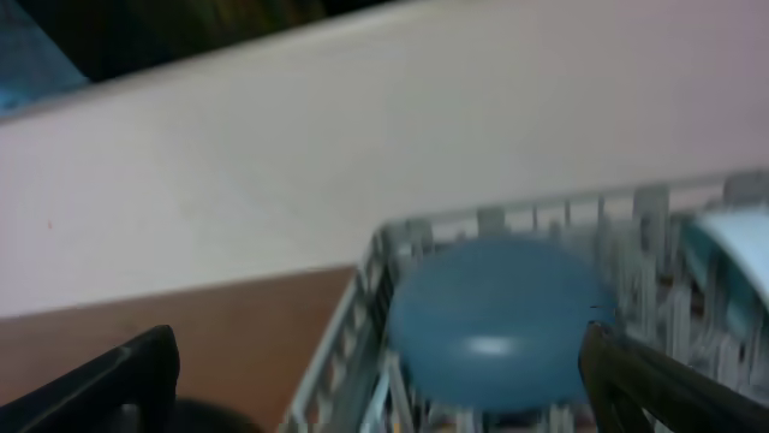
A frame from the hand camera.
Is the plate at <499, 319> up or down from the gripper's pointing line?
Shift down.
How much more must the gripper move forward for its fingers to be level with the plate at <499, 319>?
Roughly 15.0 centimetres.
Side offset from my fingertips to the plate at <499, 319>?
8.3 centimetres to the right, roughly.
